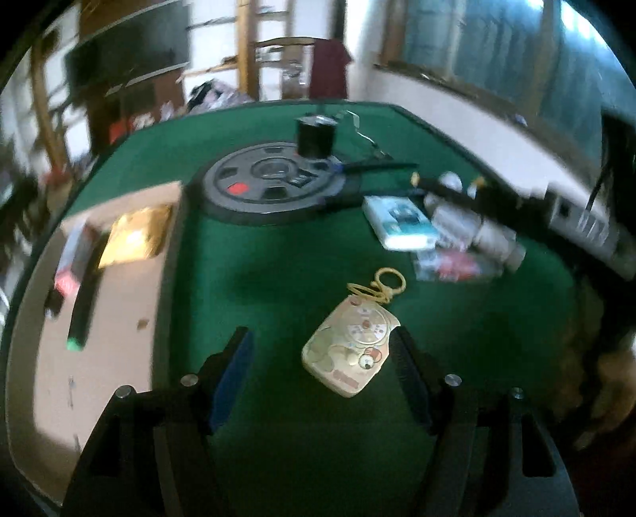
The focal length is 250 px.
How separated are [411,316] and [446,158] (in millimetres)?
376

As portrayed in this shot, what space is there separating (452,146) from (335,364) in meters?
0.54

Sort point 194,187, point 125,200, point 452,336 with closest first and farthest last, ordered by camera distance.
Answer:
point 452,336 < point 125,200 < point 194,187

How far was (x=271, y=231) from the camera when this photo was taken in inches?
9.21

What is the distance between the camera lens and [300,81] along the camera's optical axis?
3.165 feet

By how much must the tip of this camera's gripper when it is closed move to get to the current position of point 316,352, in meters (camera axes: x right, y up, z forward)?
(-0.002, -0.017, 0.017)

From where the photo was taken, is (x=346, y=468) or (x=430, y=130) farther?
(x=430, y=130)

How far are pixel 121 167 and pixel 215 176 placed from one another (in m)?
0.27

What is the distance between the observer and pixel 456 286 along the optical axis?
20.6 cm

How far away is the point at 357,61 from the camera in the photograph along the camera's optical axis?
51.67 inches

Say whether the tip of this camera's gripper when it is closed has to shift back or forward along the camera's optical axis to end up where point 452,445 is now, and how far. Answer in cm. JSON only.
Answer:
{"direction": "back", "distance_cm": 8.6}

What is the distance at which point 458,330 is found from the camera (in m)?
0.18

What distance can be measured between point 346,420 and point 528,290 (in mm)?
249

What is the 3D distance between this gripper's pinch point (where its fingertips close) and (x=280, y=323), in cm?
5.3

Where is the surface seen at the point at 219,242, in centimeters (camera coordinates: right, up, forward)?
(-9.6, 2.7, 22.1)

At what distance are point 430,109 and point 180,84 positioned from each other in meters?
1.91

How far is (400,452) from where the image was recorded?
0.392 ft

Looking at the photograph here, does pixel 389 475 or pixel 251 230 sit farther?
pixel 251 230

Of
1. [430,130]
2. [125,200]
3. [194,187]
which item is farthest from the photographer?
[430,130]

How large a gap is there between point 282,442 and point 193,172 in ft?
1.14

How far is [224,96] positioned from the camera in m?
1.29

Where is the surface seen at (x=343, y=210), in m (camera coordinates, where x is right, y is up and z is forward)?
(0.027, 0.065, 0.261)

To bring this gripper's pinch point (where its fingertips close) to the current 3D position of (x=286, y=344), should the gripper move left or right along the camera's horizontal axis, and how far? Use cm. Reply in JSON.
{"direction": "left", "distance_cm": 2.2}

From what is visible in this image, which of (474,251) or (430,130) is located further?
(430,130)

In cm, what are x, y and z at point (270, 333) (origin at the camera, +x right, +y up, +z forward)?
(-3.5, -4.5, 17.0)

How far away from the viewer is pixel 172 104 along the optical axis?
55.99 inches

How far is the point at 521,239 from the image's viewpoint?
265 millimetres
